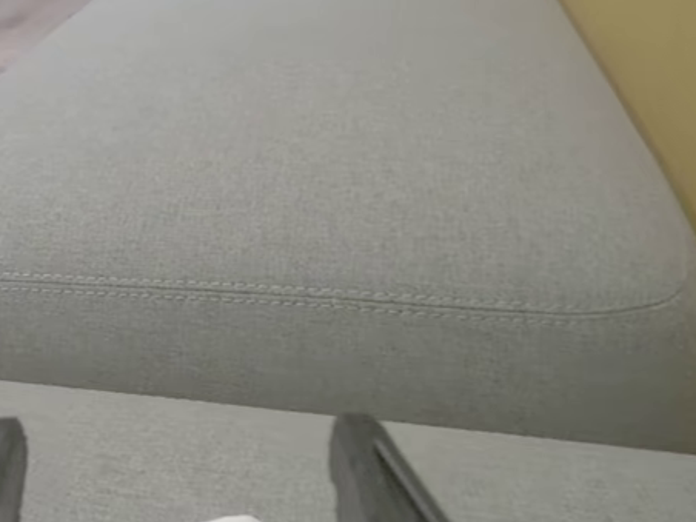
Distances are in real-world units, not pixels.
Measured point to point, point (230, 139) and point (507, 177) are 170 mm apart.
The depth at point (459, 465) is 264 mm.
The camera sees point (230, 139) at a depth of 507 mm.
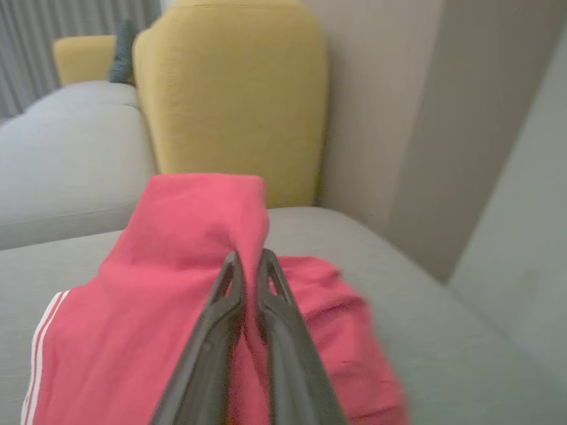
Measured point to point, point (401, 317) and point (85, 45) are 2823 mm apart.
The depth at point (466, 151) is 451 mm.
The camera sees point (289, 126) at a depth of 537 mm.
